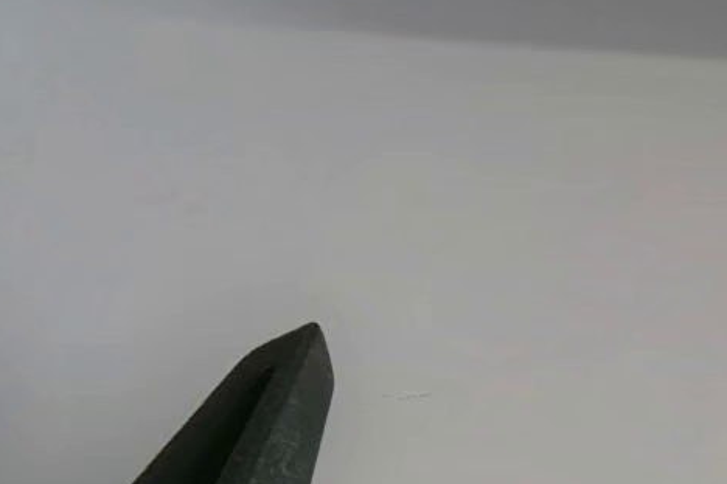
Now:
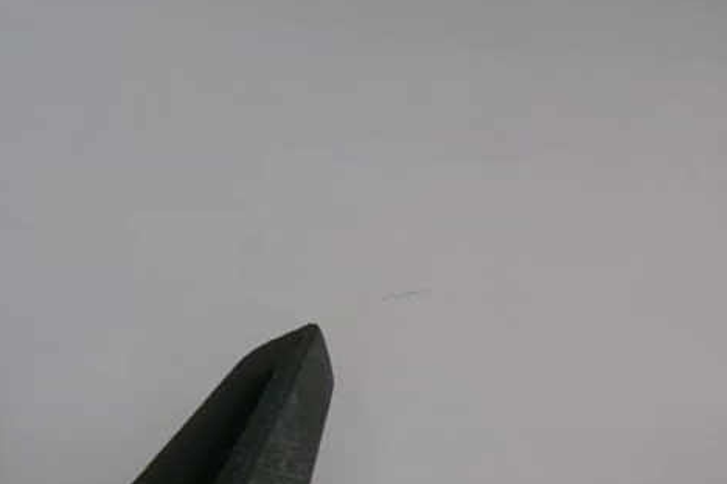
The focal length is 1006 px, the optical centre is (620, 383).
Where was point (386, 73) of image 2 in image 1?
[409, 150]
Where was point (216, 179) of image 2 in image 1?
[230, 262]
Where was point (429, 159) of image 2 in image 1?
[450, 244]
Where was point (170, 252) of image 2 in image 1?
[179, 340]
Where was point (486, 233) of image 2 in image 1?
[506, 326]
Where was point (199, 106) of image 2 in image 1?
[215, 183]
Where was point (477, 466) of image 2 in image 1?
out of view
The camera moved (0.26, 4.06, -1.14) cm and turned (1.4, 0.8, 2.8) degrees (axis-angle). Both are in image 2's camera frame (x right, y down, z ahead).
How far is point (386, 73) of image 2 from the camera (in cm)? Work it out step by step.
Match in image 1: (409, 150)
Lens distortion: small
Corrected for the turn = (409, 150) rotated by (-1.4, -0.8, -2.8) degrees = (385, 186)
Shift in y = 186 - 73 = 113 px
Pixels from centre = 186 - 383 = -197 px
Depth = (focal length * move down - pixels from centre * move ahead) / shift = (1006 * 4.06 - (-197) * (-1.14)) / 113 = (4084.36 - 224.58) / 113 = 3859.78 / 113 = 34.2 cm
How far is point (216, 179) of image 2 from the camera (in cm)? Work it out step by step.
Match in image 1: (230, 262)
Lens distortion: small
Corrected for the turn = (230, 262) rotated by (-1.4, -0.8, -2.8) degrees = (210, 306)
Shift in y = 306 - 179 = 127 px
Pixels from centre = 306 - 383 = -77 px
Depth = (focal length * move down - pixels from centre * move ahead) / shift = (1006 * 4.06 - (-77) * (-1.14)) / 127 = (4084.36 - 87.78) / 127 = 3996.58 / 127 = 31.5 cm
